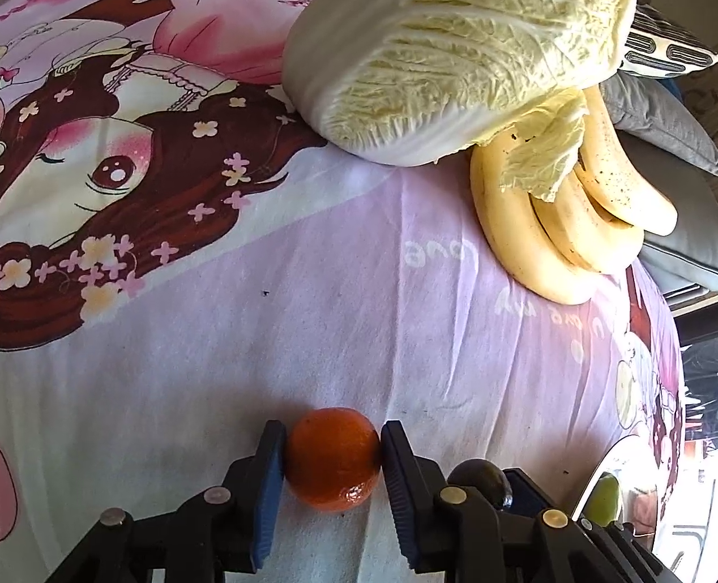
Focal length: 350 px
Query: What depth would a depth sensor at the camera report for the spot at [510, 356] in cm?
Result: 18.4
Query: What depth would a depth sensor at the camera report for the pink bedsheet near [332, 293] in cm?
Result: 14.6
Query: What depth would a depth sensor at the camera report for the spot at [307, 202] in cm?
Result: 15.7
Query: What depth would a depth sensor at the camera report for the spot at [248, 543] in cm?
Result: 5.8
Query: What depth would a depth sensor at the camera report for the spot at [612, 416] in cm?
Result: 21.5
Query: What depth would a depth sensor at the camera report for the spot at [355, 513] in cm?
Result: 11.9
